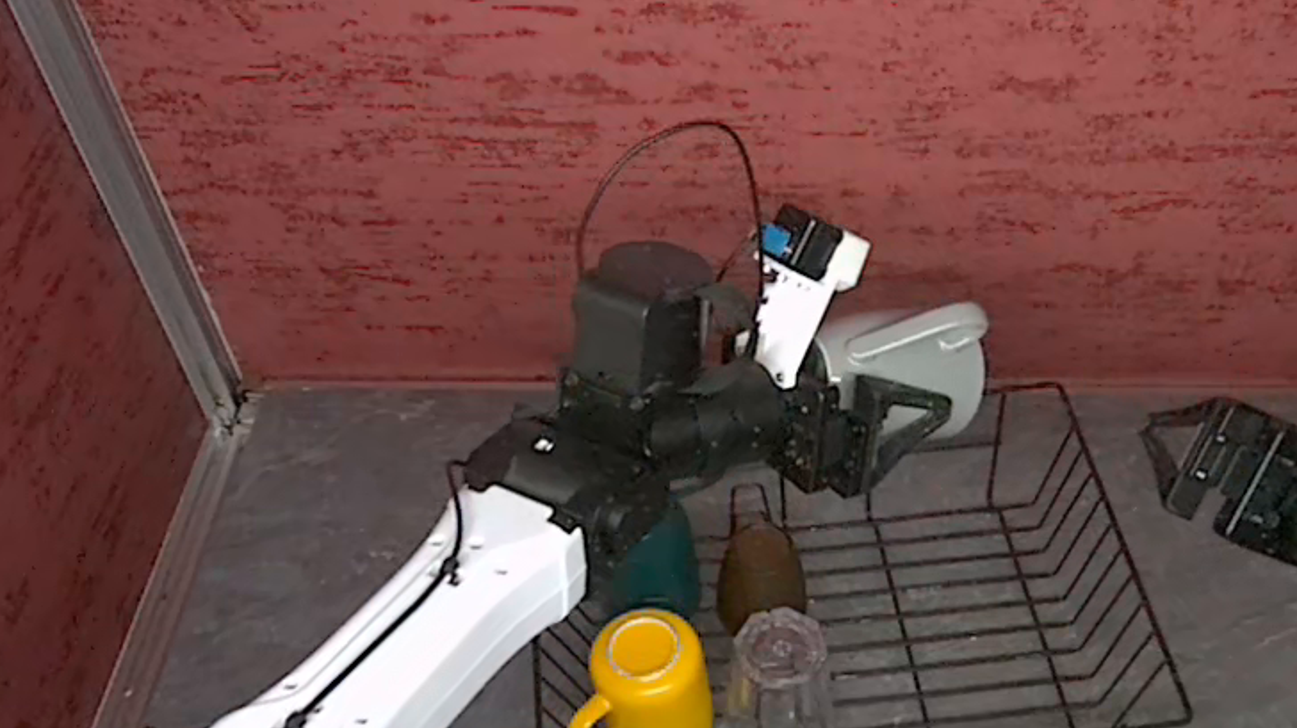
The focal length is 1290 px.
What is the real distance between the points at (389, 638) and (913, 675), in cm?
56.2
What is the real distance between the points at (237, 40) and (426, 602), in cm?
65.5
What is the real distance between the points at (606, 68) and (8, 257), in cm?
46.0
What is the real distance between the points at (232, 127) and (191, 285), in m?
0.18
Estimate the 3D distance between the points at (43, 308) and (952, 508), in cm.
75.0
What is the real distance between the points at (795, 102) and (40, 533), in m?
0.67
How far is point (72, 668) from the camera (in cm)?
102.5
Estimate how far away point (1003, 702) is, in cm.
102.2
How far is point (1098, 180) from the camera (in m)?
1.09
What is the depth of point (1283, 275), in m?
1.17
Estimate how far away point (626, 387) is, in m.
0.63
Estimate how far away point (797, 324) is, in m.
0.70
